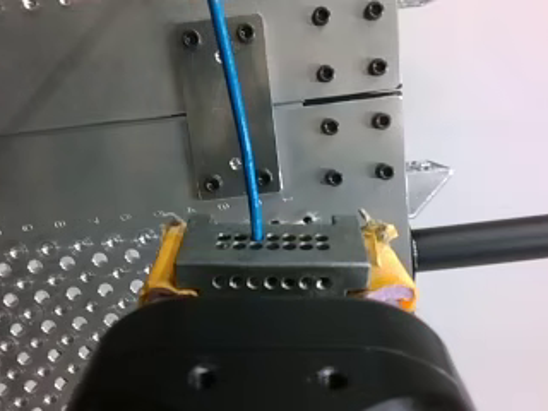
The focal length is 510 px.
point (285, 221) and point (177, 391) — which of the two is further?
point (285, 221)

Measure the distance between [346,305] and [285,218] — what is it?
9.22 inches

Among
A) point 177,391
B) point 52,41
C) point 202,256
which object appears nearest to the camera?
point 177,391

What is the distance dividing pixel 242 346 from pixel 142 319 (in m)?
0.018

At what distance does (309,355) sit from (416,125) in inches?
11.93

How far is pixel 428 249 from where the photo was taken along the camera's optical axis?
1.154ft

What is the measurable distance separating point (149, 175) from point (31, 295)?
0.109 meters

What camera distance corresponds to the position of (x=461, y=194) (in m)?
0.363

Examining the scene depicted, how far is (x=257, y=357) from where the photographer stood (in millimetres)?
75

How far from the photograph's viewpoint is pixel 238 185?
312 mm

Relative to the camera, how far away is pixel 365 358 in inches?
2.96

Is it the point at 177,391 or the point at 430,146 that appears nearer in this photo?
the point at 177,391

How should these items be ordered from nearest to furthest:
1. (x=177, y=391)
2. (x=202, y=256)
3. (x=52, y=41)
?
1. (x=177, y=391)
2. (x=202, y=256)
3. (x=52, y=41)

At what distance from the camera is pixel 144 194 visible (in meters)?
0.315

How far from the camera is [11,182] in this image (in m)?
0.313

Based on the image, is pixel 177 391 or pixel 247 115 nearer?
pixel 177 391

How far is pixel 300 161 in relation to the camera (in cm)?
31.3

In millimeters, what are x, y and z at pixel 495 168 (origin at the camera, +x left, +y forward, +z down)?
(-155, 363, -26)

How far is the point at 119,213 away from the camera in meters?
0.317

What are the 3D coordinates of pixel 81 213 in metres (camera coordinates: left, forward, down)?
(0.118, 0.317, 0.005)

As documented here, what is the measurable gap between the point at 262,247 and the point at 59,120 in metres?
0.235

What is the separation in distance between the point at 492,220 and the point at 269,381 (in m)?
0.330

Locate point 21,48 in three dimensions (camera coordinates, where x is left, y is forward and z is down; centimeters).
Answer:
(14.5, 29.9, -9.0)
